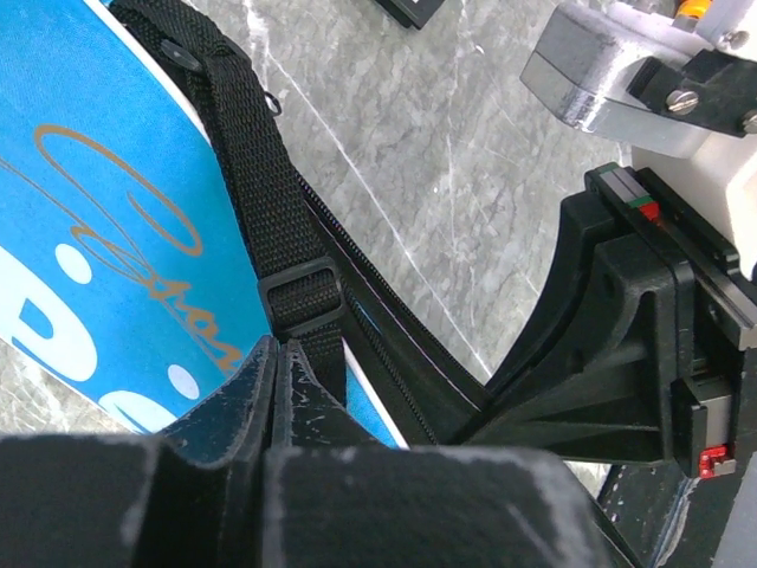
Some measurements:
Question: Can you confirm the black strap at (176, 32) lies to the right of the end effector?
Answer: no

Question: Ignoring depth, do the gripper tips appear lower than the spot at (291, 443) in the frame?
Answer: no

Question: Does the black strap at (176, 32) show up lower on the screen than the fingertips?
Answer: no

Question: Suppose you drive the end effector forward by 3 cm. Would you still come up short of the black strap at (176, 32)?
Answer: yes

